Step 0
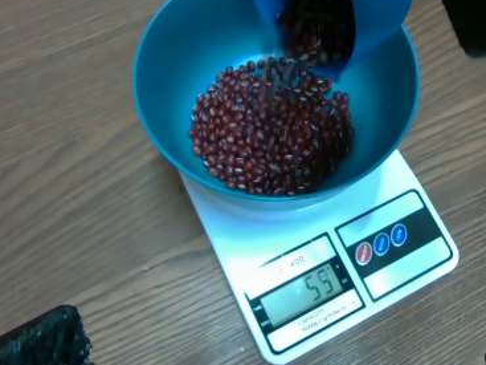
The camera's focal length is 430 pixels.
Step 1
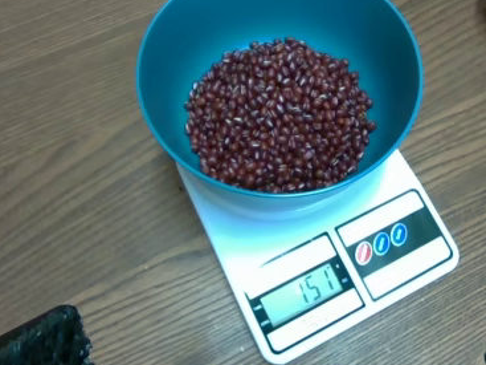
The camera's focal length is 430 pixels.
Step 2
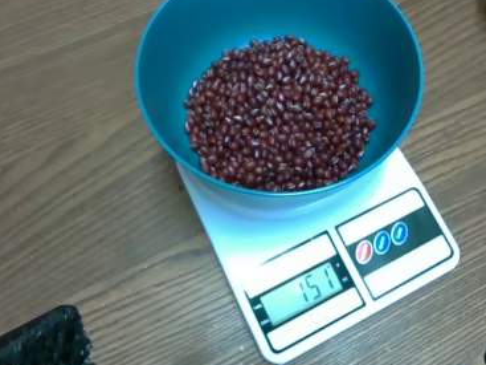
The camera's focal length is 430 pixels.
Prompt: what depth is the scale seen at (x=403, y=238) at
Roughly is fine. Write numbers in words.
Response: Two hundred eighty-eight millimetres

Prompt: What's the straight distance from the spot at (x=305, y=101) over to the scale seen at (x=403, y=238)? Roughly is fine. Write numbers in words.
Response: One hundred sixteen millimetres

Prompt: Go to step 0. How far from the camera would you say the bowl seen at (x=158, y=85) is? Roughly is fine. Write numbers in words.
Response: Two hundred seventy-four millimetres

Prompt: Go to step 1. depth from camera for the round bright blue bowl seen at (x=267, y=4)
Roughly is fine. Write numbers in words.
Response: Three hundred four millimetres

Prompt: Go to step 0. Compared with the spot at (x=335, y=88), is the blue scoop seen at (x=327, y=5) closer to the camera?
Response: Yes

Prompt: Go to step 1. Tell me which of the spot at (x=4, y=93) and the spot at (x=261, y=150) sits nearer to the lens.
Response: The spot at (x=261, y=150)

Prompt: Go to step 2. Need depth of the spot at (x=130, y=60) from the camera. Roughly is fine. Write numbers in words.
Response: Three hundred eighty-four millimetres

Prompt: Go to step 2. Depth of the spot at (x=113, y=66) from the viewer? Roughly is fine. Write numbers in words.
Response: Three hundred eighty-two millimetres

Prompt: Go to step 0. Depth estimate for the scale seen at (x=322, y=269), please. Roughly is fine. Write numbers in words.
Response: Two hundred eighty-four millimetres

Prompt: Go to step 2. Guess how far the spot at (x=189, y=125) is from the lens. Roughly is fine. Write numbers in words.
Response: Two hundred ninety-six millimetres

